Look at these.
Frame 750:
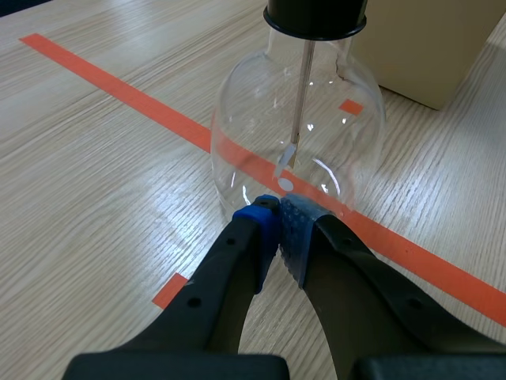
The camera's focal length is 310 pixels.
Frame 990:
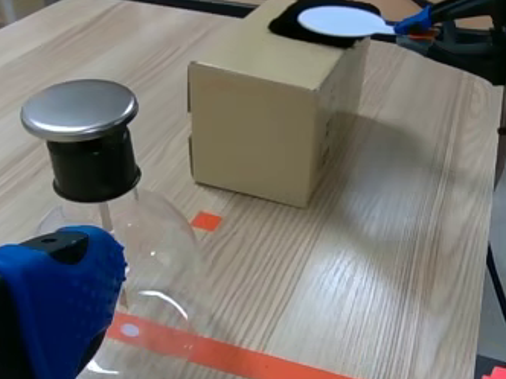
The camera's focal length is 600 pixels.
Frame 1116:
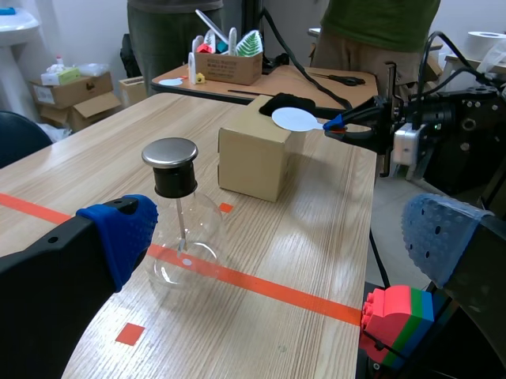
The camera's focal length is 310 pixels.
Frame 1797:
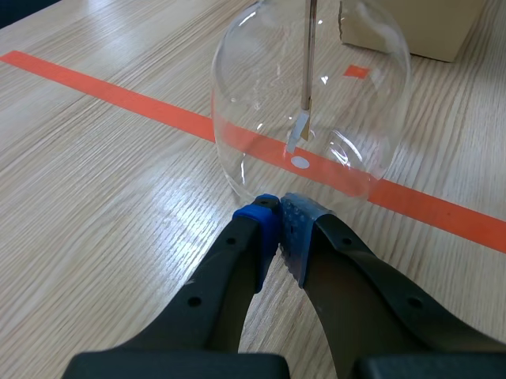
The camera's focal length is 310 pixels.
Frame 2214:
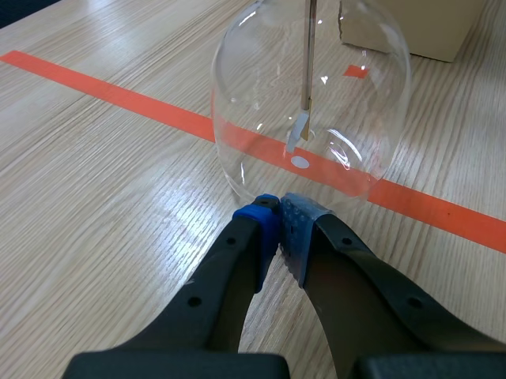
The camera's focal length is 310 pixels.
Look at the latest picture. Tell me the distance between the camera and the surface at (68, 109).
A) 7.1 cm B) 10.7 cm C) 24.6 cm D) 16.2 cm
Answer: C
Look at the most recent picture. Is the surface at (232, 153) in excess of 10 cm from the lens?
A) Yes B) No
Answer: A
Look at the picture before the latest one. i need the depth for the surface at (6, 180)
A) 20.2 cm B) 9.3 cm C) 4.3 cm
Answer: A
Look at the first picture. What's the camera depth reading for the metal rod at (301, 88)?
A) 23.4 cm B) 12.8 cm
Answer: B
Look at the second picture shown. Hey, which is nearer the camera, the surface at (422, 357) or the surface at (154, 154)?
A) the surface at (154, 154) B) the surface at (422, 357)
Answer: B
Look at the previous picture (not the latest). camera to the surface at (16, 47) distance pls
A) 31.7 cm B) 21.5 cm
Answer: A
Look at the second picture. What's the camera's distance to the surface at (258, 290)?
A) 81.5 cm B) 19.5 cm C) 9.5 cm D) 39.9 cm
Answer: D
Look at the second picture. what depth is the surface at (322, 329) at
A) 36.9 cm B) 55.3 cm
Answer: A
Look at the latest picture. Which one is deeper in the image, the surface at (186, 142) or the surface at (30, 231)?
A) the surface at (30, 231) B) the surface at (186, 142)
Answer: B
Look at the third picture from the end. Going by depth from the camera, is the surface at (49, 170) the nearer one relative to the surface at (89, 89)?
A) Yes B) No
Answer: A
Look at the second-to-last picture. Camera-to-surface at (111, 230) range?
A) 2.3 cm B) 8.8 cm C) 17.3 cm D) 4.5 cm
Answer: C
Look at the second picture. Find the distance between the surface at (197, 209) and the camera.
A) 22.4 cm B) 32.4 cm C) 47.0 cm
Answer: C
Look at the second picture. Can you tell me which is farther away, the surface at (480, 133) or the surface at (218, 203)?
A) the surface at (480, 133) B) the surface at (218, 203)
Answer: A
